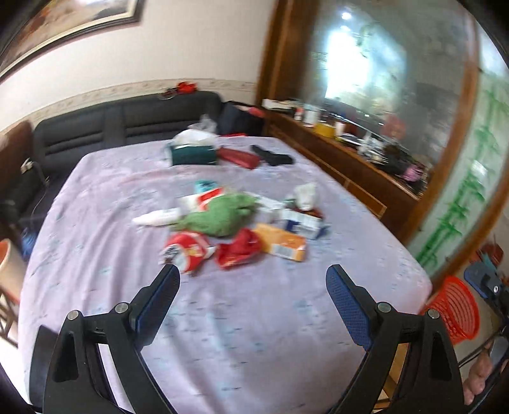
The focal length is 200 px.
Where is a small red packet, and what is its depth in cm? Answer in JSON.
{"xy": [186, 249], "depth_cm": 29.7}
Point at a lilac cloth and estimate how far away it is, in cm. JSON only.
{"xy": [255, 338], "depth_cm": 22.6}
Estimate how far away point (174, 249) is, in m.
0.285
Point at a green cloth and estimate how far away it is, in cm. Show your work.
Pixel: (228, 211)
Opposite edges: (209, 202), (230, 235)
Apparent span = sqrt((230 - 209)^2 + (235 - 202)^2) = 39 px
Real span ≈ 7.3 cm
Distance = focal length * real span / apparent span = 200 * 7.3 / 39 = 37.4 cm
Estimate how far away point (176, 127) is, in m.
1.333
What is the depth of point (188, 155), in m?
0.525
